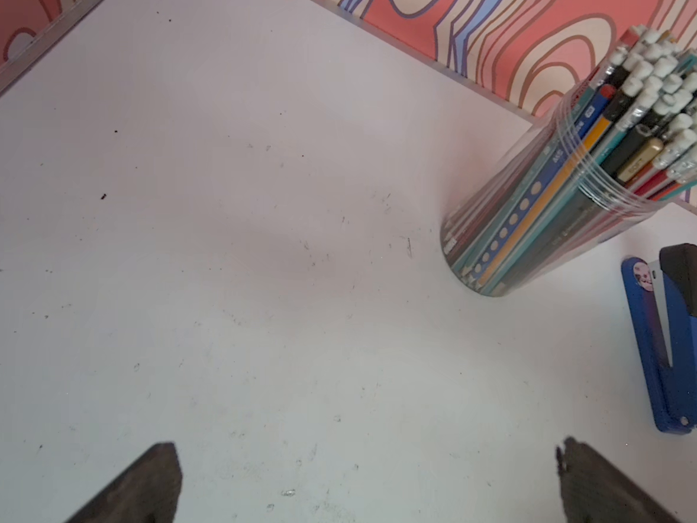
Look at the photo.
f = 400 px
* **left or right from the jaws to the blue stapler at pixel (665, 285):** right
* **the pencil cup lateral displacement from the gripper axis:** 4.4 inches right
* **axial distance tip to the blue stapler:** 9.4 inches
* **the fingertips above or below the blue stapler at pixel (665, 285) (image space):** below
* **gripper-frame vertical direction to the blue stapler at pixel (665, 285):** down
